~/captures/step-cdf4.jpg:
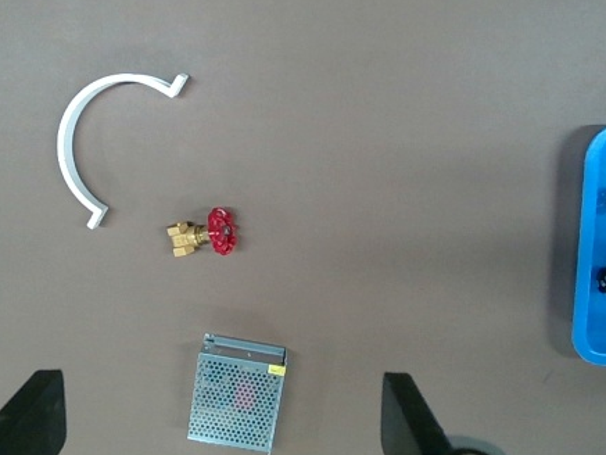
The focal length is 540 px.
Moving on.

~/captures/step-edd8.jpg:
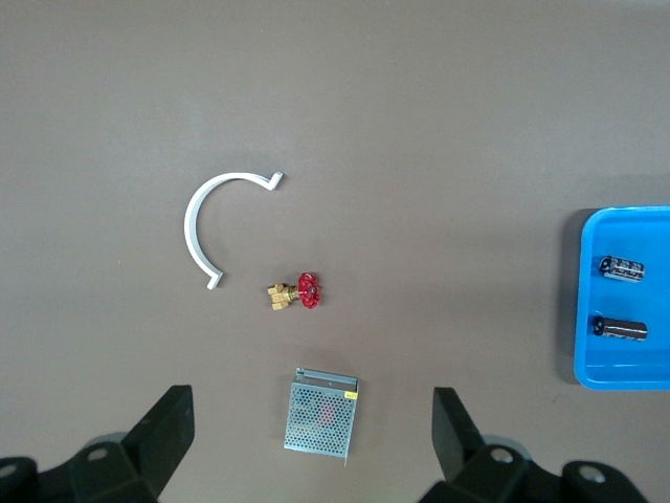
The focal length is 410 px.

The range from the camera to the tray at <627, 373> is 59.4 cm.
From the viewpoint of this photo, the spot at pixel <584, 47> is 54.4 cm away.
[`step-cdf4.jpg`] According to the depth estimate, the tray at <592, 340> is 63.0 cm from the camera.
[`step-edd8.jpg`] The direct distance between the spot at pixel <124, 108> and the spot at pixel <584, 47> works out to 65.2 cm.
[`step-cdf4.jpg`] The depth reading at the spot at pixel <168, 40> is 56.4 cm.
